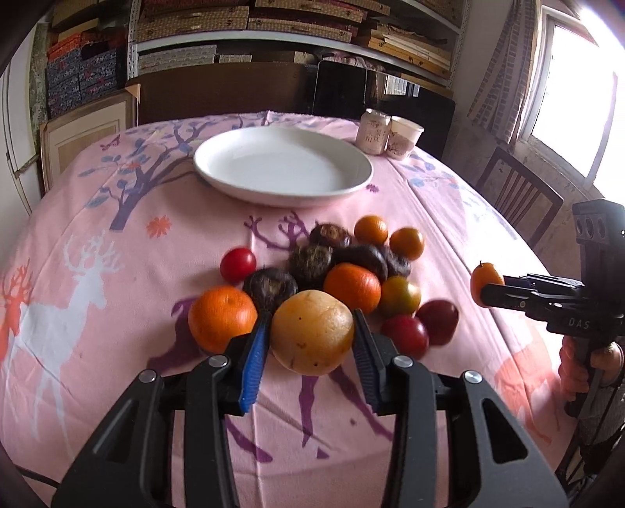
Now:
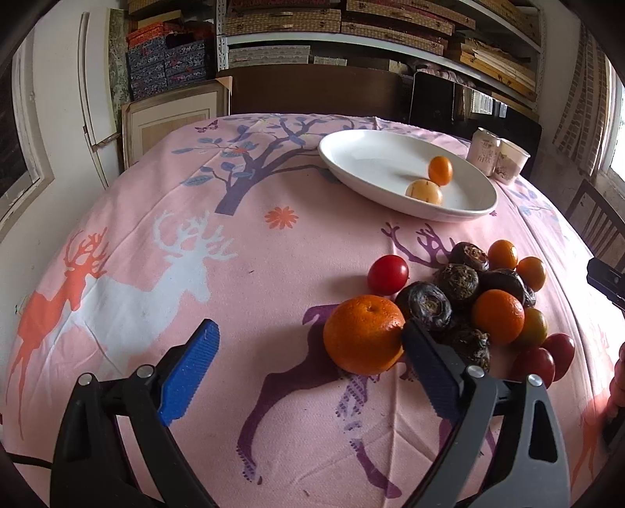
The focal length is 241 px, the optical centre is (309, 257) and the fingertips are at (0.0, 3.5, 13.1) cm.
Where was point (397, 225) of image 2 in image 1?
[260, 216]
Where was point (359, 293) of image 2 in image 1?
[215, 285]
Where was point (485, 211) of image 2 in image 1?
[351, 190]
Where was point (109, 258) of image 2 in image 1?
[35, 285]
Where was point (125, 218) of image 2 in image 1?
[43, 246]
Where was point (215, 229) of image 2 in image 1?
[109, 245]
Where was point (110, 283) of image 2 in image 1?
[38, 307]
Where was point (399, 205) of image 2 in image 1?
[259, 199]
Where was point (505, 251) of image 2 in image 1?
[370, 226]
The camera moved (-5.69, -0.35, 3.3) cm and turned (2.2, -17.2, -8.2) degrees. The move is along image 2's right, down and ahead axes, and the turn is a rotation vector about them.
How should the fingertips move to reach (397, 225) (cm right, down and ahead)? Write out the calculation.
Same point in image 1: (260, 216)
Lens distortion: too large to triangulate
Depth by eye ≈ 23.0 cm
Right of the camera ≈ 8.9 cm
Down from the camera ≈ -3.2 cm
Offset = (right, down, depth) - fingertips = (8.9, -3.2, 23.0) - (0.0, 3.5, 13.1) = (8.9, -6.7, 9.9) cm
Between the fingers? no
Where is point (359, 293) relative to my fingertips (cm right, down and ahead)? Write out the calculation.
Same point in image 1: (215, 285)
Lens distortion: too large to triangulate
Depth by eye ≈ 17.2 cm
Right of the camera = (x - centre x) * depth / focal length = (359 - 309) * 17.2 / 241 = 3.6 cm
Down from the camera = (y - centre y) * depth / focal length = (293 - 257) * 17.2 / 241 = 2.6 cm
Offset = (right, down, depth) - fingertips = (3.6, 2.6, 17.2) - (0.0, 3.5, 13.1) = (3.6, -0.9, 4.1) cm
Between the fingers? no
